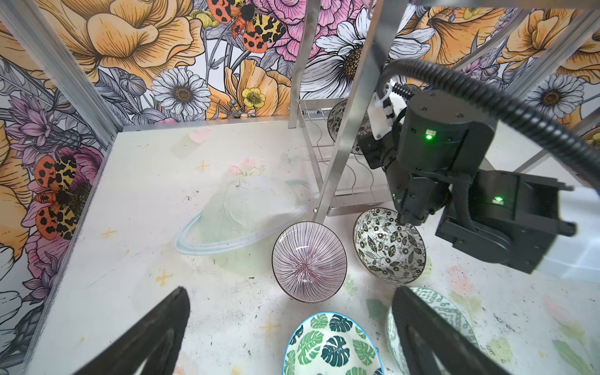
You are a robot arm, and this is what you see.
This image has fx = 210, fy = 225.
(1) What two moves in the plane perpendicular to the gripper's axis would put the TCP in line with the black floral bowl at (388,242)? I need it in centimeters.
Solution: Right 18.0 cm and down 18.1 cm.
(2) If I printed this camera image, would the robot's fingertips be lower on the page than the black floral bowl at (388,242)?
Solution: Yes.
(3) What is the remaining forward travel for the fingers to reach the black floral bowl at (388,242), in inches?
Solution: Approximately 9.2 in.
